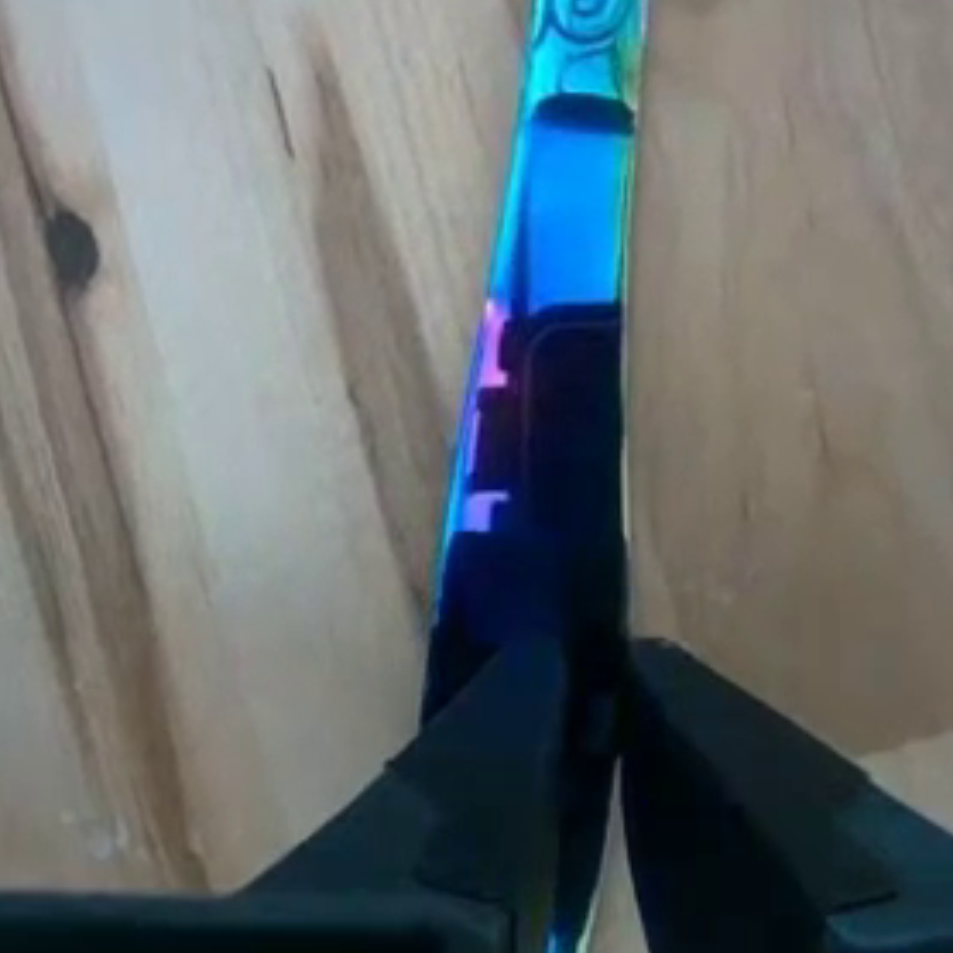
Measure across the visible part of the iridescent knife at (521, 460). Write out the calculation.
True size ≈ 1.5 cm
Endpoints: (457, 454), (621, 470)
Apparent size = sqrt((621 - 457)^2 + (470 - 454)^2) = 165 px
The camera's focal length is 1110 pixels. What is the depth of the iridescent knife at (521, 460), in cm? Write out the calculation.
Distance from the camera = focal length * true size / apparent size = 1110 * 1.5 / 165 = 10.1 cm
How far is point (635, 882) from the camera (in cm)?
9.4
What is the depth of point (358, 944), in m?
0.035
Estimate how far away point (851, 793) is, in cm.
7.2
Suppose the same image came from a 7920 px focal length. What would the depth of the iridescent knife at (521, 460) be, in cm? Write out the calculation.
Distance from the camera = focal length * true size / apparent size = 7920 * 1.5 / 165 = 72.0 cm
